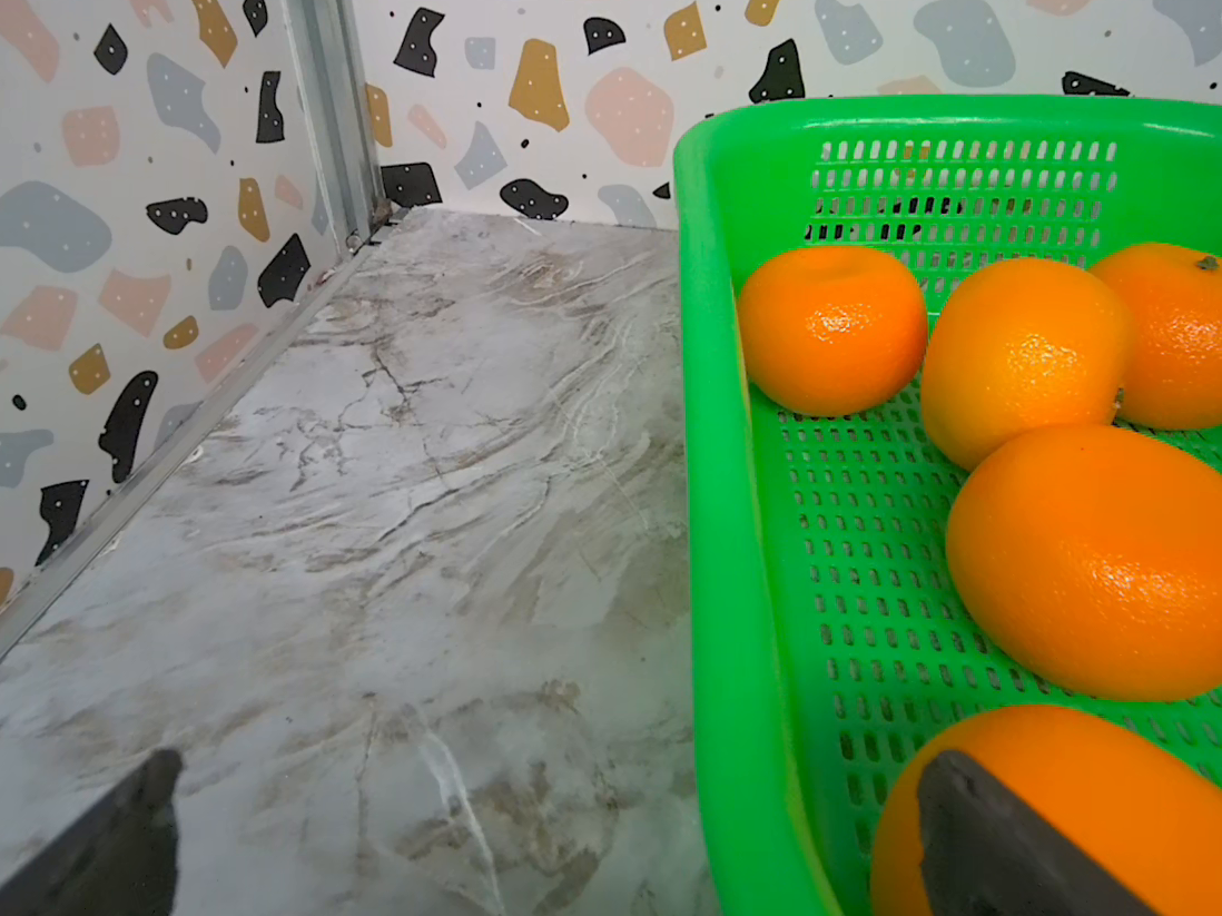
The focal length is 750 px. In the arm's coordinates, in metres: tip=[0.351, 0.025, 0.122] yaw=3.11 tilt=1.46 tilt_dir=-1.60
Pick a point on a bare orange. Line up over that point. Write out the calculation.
Bare orange: at (827, 308)
Spot straight below the gripper: below the picture
Offset right in the picture: about 0.107 m
Offset up in the picture: about 0.199 m
Picture right, in the arm's axes = (cos(yaw), sin(yaw)) = (cos(3.11), sin(3.11)) = (-1.000, 0.032)
Picture up, in the arm's axes = (-sin(yaw), cos(yaw)) = (-0.032, -1.000)
Move = offset right * picture right + offset up * picture up = 0.107 * (-1.000, 0.032) + 0.199 * (-0.032, -1.000) = (-0.113, -0.196) m
Target = tip + move = (0.351, 0.025) + (-0.113, -0.196) = (0.238, -0.171) m
Distance to move = sqrt((-0.113)^2 + (-0.196)^2) = 0.226 m
Lined up to begin with (within 0.02 m)? 0.226 >= 0.02, so no
